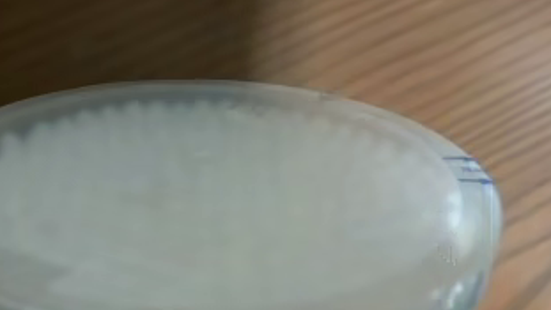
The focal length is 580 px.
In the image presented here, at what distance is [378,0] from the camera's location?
141mm

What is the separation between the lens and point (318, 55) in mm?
138

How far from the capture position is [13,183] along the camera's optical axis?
4.11 inches

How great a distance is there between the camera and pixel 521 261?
20.7cm

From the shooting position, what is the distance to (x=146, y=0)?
0.370 ft

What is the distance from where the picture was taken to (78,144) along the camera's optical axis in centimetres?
11.2

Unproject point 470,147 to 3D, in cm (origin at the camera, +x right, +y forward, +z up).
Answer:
(5.5, 17.5, 0.2)

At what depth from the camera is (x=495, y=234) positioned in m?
0.19

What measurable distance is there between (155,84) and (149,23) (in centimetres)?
1.3

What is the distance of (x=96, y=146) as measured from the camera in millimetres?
113

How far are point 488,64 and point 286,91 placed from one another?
64 mm

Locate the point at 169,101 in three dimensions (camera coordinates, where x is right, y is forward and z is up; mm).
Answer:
(-23, 122, 11)

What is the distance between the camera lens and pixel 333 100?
0.14 metres

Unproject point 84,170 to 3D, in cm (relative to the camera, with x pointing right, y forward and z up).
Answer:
(-3.8, 11.1, -0.3)

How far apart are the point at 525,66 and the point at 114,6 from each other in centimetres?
12.1

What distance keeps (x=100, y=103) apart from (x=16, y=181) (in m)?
0.02

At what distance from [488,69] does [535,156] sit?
0.134 ft
